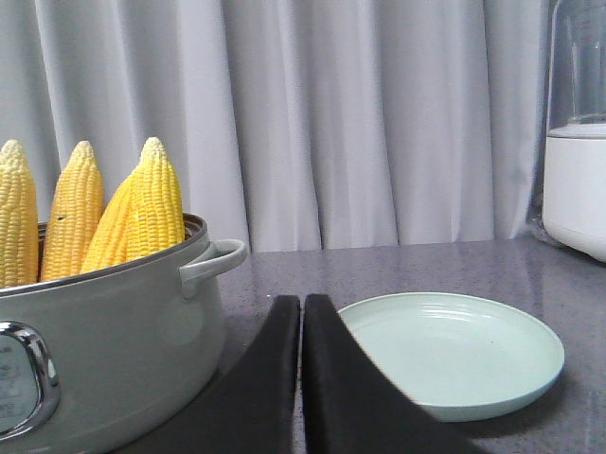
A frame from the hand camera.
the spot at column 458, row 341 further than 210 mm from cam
yes
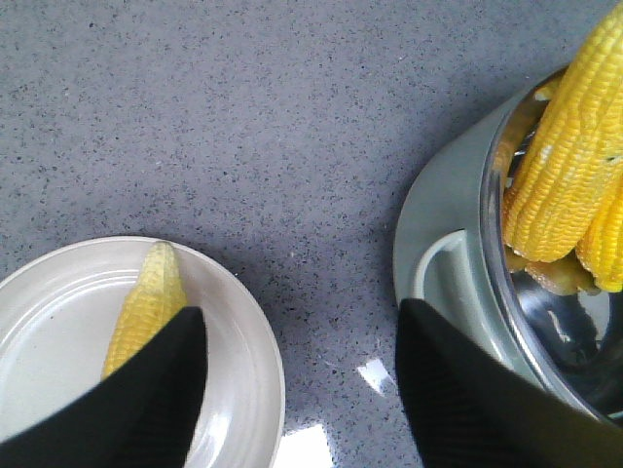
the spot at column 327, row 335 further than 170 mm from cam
yes
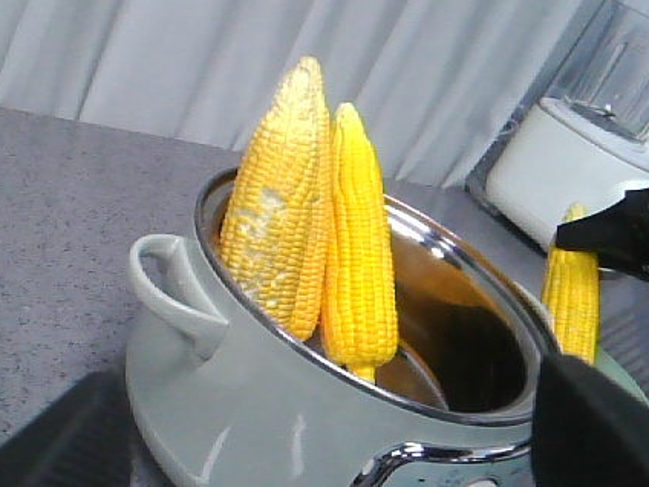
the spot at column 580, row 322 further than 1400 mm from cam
no
